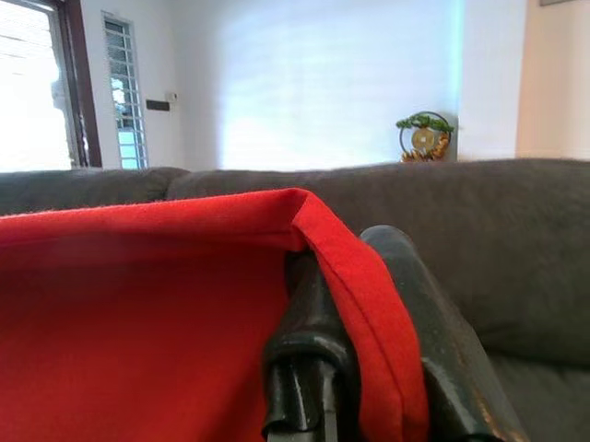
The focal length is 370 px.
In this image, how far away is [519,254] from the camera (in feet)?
1.25

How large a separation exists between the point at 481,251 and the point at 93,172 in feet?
2.30

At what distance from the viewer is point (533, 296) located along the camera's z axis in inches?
14.94

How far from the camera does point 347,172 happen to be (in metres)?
0.48

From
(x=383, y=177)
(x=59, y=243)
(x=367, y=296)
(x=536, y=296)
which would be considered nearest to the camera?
(x=367, y=296)

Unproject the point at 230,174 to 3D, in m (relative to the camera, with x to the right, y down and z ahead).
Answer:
(-0.097, -0.068, 0.603)

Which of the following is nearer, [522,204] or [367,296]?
[367,296]

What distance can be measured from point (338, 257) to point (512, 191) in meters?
0.41

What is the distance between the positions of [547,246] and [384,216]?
16.7cm

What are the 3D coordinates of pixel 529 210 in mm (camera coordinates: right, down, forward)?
(251, -6, 384)

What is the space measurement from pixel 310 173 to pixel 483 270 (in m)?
0.24

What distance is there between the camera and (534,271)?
379 millimetres

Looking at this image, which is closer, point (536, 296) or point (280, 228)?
point (280, 228)

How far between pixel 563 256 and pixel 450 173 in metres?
0.14

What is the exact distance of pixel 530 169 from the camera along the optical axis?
0.41m

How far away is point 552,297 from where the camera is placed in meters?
0.38

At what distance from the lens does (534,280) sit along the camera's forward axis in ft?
1.24

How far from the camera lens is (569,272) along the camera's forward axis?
37.2 cm

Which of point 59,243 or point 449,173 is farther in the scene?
point 449,173

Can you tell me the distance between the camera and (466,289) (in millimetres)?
397

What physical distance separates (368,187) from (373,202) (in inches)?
0.84

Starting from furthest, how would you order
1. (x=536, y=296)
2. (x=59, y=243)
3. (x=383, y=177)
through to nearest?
(x=383, y=177)
(x=536, y=296)
(x=59, y=243)

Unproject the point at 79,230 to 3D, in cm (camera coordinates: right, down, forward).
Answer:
(-4.5, 0.3, 8.0)
